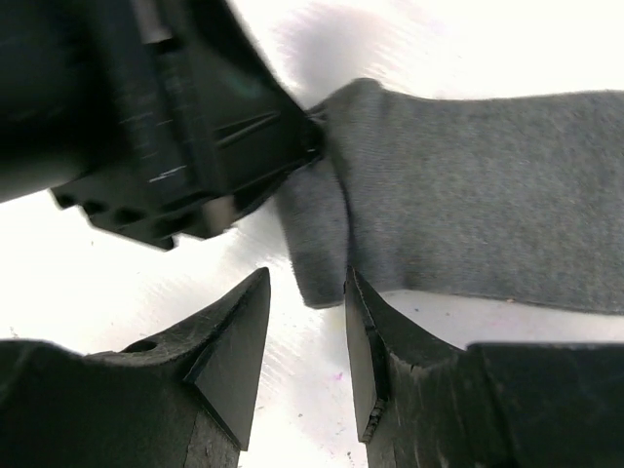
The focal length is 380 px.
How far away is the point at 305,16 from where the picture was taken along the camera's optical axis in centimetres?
19.2

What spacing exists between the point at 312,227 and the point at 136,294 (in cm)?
11.4

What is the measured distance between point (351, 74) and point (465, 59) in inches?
2.08

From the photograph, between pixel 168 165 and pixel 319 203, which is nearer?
pixel 168 165

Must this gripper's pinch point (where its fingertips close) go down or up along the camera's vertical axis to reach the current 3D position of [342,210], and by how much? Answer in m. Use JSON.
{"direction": "up", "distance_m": 0.029}

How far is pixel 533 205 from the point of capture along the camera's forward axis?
16.2cm

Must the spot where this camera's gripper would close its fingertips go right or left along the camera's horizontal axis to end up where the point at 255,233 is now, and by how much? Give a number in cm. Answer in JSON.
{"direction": "left", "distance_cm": 2.8}

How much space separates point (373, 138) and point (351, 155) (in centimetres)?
1.3

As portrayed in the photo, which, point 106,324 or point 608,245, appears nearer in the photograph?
point 608,245

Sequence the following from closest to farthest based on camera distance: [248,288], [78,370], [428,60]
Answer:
[78,370] < [248,288] < [428,60]

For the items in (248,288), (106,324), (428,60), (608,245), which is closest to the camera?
(248,288)

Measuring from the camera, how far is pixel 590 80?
0.531ft

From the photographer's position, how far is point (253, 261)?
0.655 ft

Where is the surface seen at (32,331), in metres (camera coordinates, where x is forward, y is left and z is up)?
(0.235, 0.178, -0.061)

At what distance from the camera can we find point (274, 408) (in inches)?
7.75

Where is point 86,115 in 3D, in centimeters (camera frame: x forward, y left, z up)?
(9.1, 5.6, 2.8)

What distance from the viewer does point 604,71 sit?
160mm

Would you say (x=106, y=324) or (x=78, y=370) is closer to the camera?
(x=78, y=370)

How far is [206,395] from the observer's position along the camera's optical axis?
0.071 metres

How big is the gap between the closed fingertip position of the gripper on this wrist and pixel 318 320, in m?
0.049

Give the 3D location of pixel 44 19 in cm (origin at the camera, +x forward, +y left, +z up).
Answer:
(8.0, 5.8, 4.4)

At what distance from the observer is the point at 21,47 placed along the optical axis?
0.078 m

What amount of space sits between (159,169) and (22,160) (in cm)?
2.9

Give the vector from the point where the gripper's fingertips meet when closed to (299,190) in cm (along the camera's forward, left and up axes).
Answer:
(3.1, 0.4, 3.8)

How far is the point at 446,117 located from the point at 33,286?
0.843ft

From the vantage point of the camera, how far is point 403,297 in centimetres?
18.2

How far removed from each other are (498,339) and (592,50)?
131mm
